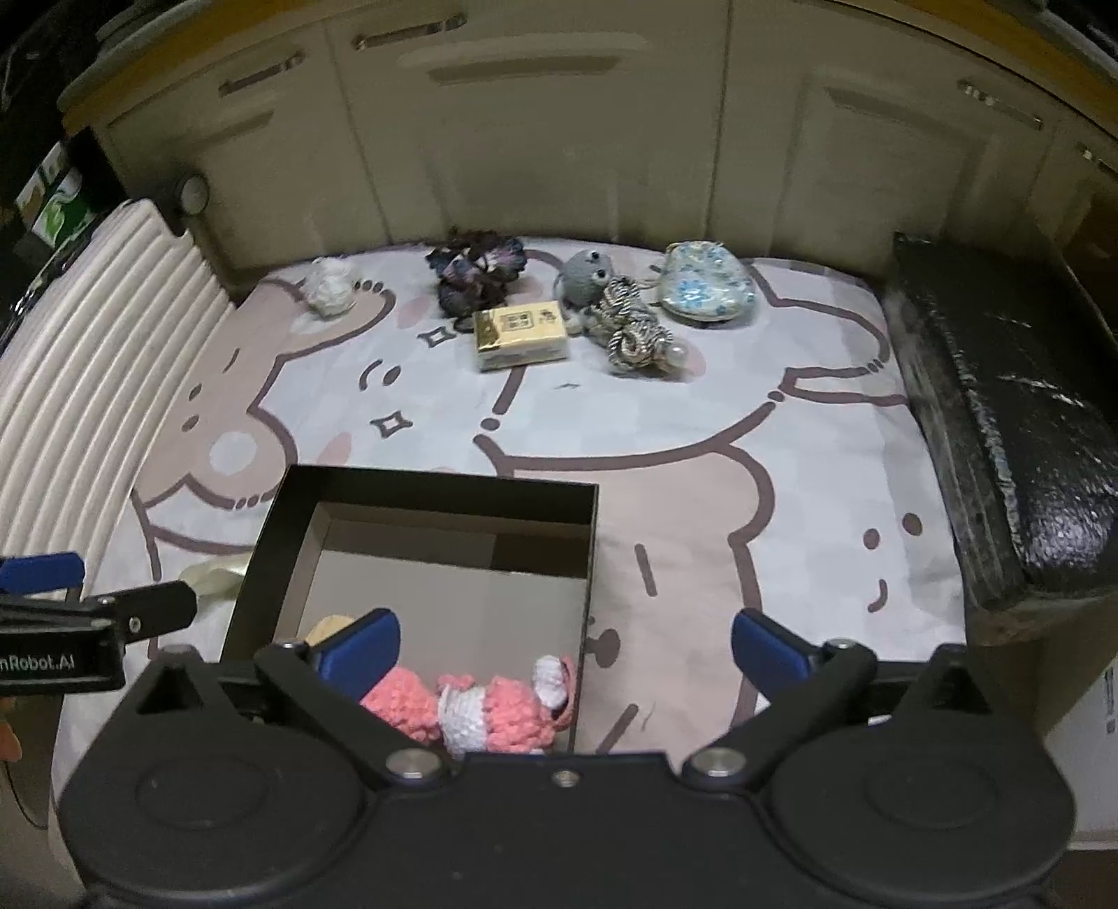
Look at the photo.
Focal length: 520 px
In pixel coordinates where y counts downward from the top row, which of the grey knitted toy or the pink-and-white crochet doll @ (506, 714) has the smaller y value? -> the grey knitted toy
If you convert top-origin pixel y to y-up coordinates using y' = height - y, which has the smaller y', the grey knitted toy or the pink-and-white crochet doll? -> the pink-and-white crochet doll
